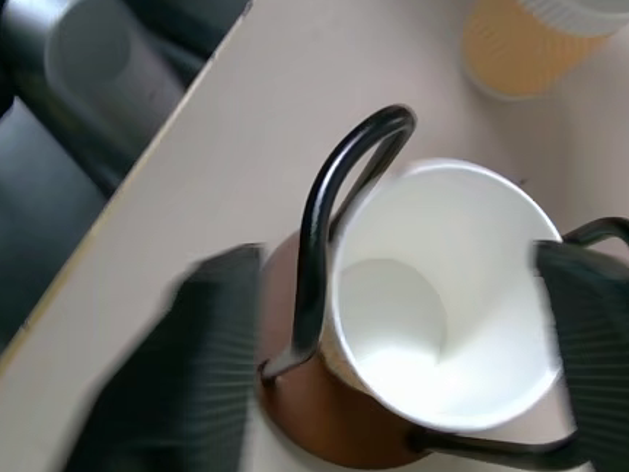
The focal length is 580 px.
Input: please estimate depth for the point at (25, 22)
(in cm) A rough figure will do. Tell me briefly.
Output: Along the camera's viewing axis, the point at (25, 22) is 37 centimetres out.
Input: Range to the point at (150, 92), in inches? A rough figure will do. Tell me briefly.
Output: The distance between the lens and the point at (150, 92) is 18 inches.
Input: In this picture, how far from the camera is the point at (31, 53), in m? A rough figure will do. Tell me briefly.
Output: From the viewpoint of this photo, the point at (31, 53) is 0.38 metres away.
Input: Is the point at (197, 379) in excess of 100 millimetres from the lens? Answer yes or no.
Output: no
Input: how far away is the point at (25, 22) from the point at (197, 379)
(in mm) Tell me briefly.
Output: The point at (197, 379) and the point at (25, 22) sit about 386 millimetres from each other.
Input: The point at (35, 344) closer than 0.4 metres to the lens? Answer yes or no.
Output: yes
